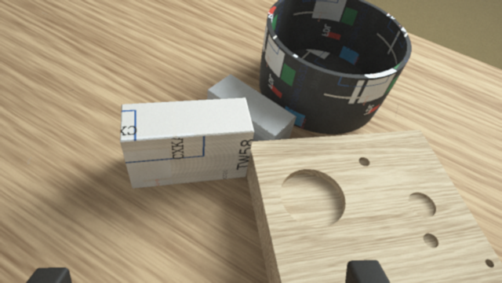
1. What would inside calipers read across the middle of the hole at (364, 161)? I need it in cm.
~0.8 cm.
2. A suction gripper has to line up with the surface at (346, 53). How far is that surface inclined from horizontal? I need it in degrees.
~86°.
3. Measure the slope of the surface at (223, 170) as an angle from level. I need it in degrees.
~90°.
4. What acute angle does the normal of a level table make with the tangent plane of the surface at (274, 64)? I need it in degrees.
~1°.
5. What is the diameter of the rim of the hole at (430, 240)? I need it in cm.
~1.0 cm.
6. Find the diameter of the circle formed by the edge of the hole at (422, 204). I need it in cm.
~1.9 cm.
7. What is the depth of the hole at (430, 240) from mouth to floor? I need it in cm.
~0.3 cm.
